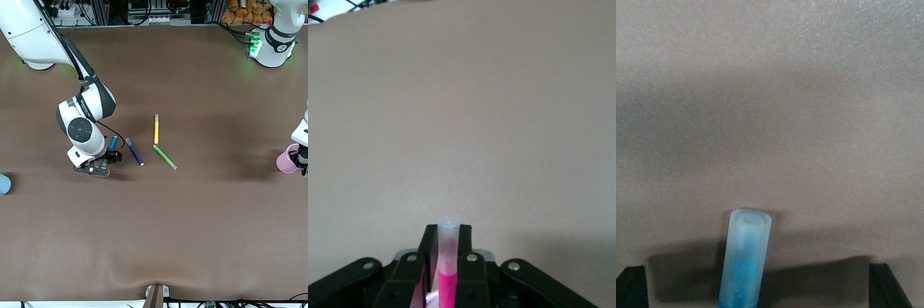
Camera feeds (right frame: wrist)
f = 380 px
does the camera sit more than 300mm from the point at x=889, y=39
No.
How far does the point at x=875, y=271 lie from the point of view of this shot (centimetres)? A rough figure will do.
14cm.
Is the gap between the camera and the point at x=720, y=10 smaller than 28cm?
Yes.
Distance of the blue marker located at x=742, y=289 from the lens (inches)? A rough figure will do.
6in.
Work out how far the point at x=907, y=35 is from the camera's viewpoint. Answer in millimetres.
126mm.
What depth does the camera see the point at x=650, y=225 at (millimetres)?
145mm.
